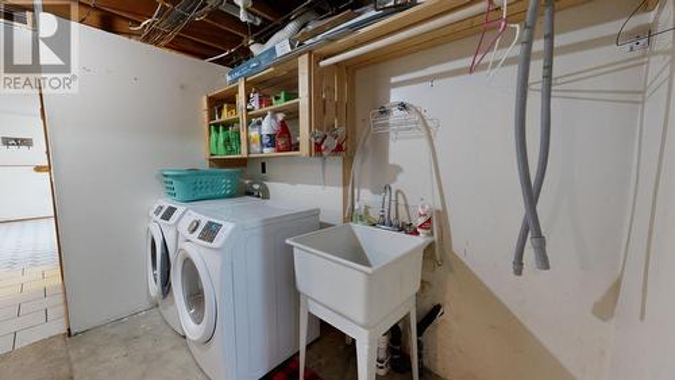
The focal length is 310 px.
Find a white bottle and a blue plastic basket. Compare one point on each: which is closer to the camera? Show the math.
White bottle: at (269, 133), depth ≈ 201.2 cm
Blue plastic basket: at (200, 184), depth ≈ 228.0 cm
Comparison: 201.2 < 228.0
Answer: white bottle
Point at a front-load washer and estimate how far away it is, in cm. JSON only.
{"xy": [240, 287], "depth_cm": 160.7}
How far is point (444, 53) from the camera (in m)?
1.580
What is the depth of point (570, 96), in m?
1.310
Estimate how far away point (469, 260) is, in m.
1.593
